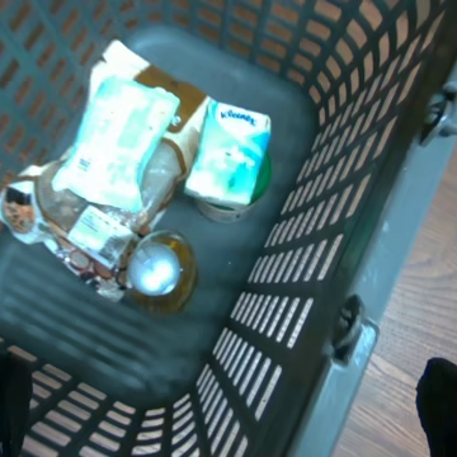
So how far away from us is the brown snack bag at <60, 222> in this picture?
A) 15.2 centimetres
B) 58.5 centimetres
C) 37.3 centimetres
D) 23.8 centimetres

C

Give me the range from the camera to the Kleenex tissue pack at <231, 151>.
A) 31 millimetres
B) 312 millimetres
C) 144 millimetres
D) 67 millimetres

B

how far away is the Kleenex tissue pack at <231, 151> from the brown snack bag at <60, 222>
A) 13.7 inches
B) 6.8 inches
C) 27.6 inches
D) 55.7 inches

B

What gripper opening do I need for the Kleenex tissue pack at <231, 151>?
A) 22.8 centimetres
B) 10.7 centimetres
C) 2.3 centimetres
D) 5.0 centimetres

D

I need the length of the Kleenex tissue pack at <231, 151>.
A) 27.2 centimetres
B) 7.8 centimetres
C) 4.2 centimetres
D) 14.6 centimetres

B

